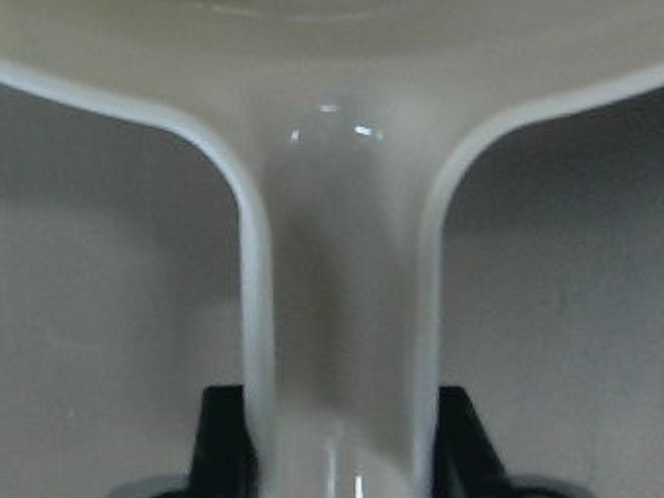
Prompt: Along the viewing direction, how far away is the spot at pixel (41, 299), in centimeters?
Response: 22.0

Prompt: Is the spot at pixel (291, 233) nearer to the camera than the spot at pixel (598, 206), or the other way round?
Response: spot at pixel (291, 233)

Prompt: Work out how far the spot at pixel (34, 262) is from the camera's viewpoint. [centimeters]
Response: 21.6

Prompt: What is the distance between the camera and the spot at pixel (96, 180), in centimeters?
Response: 21.1

Prompt: Estimate the true distance between the spot at pixel (41, 299) and the spot at pixel (291, 233). [centimeters]
Response: 9.4

